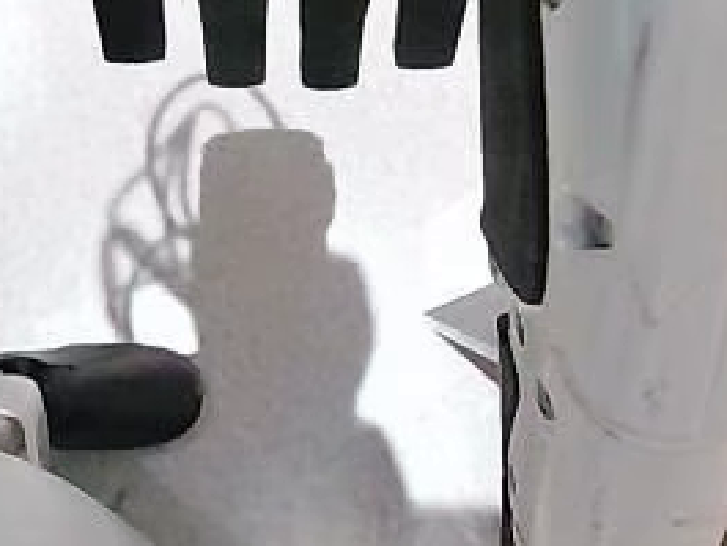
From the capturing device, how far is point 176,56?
1.723ft

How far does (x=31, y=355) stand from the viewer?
1.654ft

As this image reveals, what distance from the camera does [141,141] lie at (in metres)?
0.521

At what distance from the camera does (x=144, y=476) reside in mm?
516

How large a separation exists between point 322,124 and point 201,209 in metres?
0.089

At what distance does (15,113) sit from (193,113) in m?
0.107

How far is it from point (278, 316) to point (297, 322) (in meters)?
0.012

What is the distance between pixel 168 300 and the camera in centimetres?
52.1

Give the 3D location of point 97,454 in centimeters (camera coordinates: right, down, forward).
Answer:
(-15.2, 10.2, 51.4)

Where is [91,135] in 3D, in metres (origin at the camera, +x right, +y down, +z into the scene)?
(-0.164, -0.082, 0.518)

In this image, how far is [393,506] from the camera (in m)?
0.532

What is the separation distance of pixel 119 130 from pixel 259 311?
0.451ft

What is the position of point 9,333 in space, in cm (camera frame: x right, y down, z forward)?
(-20.5, 3.5, 50.9)

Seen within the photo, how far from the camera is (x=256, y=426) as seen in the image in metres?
0.524

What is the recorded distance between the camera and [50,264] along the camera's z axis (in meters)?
0.513

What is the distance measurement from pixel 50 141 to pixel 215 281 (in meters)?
0.130

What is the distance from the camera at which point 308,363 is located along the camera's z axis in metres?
0.529

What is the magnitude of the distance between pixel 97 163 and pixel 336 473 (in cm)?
22.8
